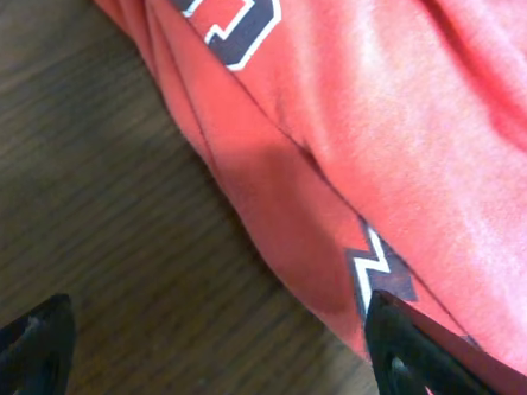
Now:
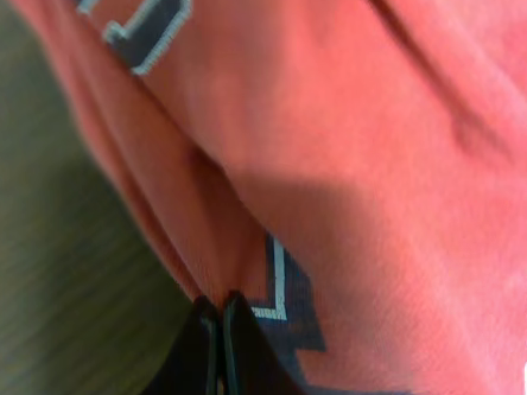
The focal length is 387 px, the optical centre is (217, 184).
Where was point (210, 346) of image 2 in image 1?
on the gripper
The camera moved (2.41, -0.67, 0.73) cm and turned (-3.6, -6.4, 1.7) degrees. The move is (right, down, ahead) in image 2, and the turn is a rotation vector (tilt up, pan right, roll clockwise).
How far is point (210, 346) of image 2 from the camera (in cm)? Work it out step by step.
Match in image 1: it moves with the camera, so can't triangulate
Depth ≈ 6.9 cm
